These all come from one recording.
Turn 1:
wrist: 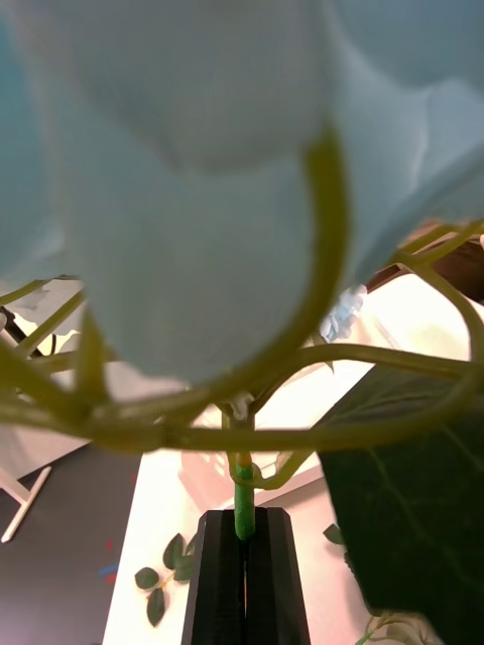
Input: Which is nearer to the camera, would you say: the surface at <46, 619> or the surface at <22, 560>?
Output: I'd say the surface at <46, 619>.
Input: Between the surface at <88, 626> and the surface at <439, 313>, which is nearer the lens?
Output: Should be the surface at <439, 313>.
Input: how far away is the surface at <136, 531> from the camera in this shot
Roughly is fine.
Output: It's about 69 cm away.
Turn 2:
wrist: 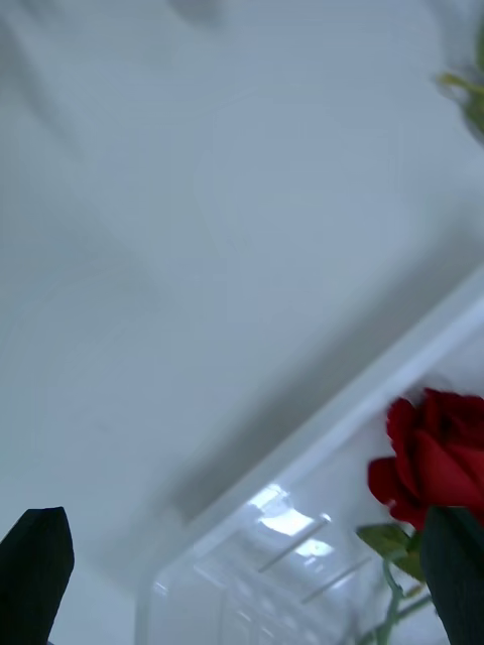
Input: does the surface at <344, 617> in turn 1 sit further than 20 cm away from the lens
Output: Yes
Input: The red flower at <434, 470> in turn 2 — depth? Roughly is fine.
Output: The camera is 20 cm from the red flower at <434, 470> in turn 2.
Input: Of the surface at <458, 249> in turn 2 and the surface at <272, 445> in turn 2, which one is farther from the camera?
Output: The surface at <272, 445> in turn 2, by depth.
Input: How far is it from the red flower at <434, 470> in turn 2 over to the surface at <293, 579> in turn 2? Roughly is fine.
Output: I'd say 17 cm.
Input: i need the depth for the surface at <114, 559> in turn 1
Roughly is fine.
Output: Around 185 cm.
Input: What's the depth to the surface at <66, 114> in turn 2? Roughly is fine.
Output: Roughly 22 cm from the viewpoint.
